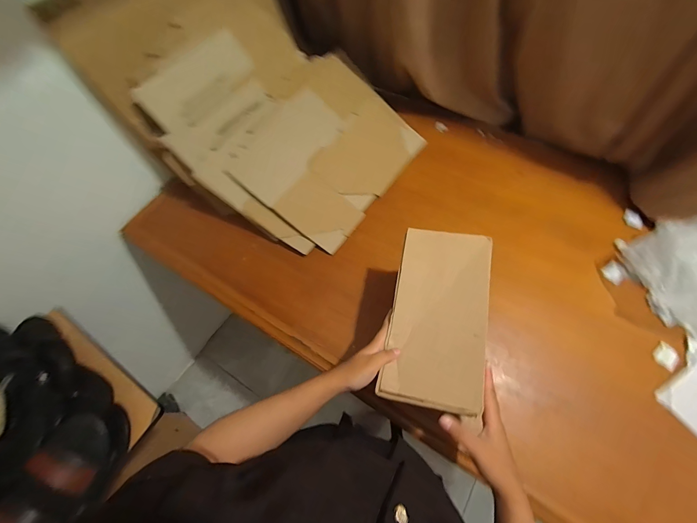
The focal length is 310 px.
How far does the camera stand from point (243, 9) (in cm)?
71.2

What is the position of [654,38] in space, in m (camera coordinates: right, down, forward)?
(0.508, -0.369, 0.510)

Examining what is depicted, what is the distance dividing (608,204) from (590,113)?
206 mm

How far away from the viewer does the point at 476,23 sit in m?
0.635

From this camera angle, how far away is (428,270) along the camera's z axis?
50.2 cm

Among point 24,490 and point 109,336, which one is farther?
point 109,336

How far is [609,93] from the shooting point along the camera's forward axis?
61.0 cm

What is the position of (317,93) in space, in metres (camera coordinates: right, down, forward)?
(-0.079, -0.430, 0.788)

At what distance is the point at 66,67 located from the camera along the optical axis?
568 mm

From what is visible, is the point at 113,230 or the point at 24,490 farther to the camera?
the point at 113,230

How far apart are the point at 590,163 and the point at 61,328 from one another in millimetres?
1303

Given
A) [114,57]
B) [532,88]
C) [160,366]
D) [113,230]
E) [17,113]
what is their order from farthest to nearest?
[160,366]
[113,230]
[532,88]
[114,57]
[17,113]

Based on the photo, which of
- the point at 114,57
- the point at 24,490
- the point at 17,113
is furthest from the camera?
the point at 114,57

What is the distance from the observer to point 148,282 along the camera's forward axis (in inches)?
41.36

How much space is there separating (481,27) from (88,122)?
0.841 m

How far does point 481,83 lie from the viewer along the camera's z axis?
0.751 meters

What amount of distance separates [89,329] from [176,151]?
67.9cm

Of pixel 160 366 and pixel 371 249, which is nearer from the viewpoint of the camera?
pixel 371 249

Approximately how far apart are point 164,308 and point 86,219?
478 mm

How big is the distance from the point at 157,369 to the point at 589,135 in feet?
5.124

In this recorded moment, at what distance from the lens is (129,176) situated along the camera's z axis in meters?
0.800

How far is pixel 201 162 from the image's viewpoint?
0.681 meters

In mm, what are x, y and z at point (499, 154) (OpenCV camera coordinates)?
(405, -286, 823)
